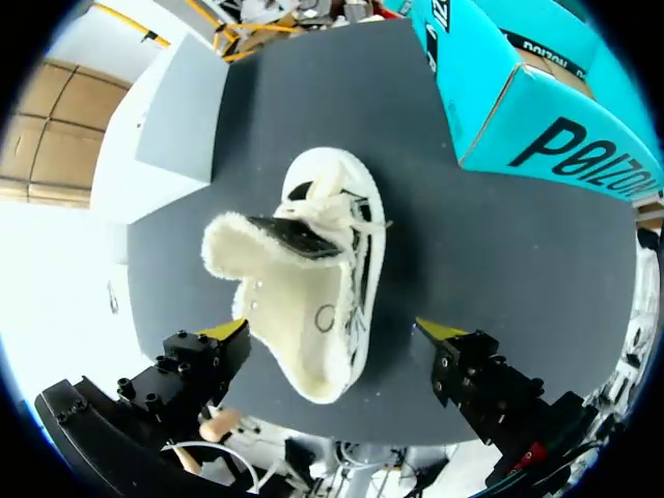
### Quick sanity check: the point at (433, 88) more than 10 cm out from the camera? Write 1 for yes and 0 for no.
1

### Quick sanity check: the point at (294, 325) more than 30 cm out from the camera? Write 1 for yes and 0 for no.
0

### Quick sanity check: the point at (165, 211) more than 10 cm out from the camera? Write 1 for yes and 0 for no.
1

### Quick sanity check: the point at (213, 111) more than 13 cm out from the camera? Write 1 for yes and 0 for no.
1

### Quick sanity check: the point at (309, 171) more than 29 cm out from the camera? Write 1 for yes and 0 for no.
0

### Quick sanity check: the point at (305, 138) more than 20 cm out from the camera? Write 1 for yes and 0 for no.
1

